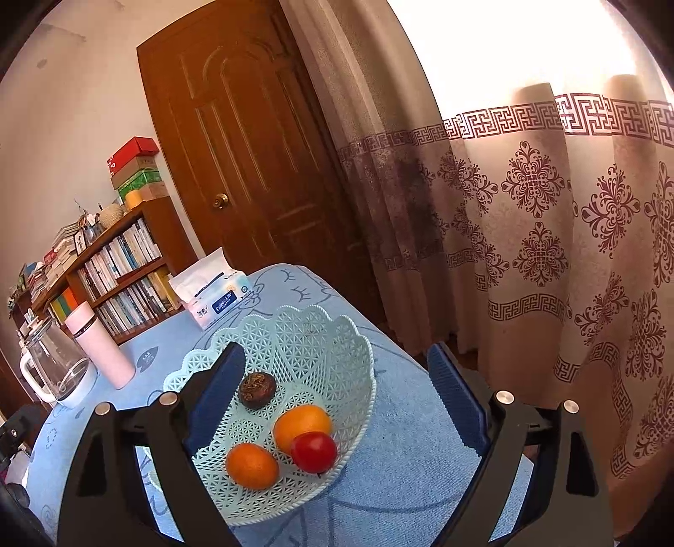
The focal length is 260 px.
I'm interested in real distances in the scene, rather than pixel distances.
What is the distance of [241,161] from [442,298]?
3.448 feet

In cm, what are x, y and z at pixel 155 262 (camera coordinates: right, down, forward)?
(-81.3, -5.8, 97.4)

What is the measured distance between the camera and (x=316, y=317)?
0.799 ft

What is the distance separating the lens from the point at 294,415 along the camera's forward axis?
164 millimetres

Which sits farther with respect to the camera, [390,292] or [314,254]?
[314,254]

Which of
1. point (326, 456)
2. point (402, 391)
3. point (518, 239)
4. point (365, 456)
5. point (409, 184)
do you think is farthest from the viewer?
point (409, 184)

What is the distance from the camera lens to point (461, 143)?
1.531 ft

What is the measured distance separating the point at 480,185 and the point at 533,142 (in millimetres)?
144

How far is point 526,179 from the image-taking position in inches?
14.15

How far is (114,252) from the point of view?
0.97m

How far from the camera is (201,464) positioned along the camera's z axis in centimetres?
15.7

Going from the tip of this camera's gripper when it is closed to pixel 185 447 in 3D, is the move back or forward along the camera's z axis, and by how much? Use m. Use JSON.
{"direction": "back", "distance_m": 0.077}

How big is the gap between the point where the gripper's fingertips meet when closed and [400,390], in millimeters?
102

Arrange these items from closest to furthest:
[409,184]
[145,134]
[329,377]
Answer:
[329,377]
[409,184]
[145,134]

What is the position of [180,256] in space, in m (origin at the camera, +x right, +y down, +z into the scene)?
(-0.720, -0.092, 1.057)

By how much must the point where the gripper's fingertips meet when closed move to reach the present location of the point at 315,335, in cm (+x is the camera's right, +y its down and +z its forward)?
(-1.9, 2.1, 11.6)

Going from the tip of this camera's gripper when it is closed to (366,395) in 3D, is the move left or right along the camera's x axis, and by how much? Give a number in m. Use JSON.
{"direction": "right", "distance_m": 0.019}

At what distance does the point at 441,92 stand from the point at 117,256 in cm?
148.3

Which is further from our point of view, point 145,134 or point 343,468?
point 145,134

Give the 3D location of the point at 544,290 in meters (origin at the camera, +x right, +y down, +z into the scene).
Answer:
(0.465, 0.034, 0.433)

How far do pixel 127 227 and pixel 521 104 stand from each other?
1.46 m

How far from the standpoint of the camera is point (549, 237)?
381 mm

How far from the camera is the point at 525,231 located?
40.4cm

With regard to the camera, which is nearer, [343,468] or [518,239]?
[343,468]

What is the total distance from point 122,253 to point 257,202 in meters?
0.76

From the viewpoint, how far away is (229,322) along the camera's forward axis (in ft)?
1.31

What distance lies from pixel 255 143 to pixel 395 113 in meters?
0.69
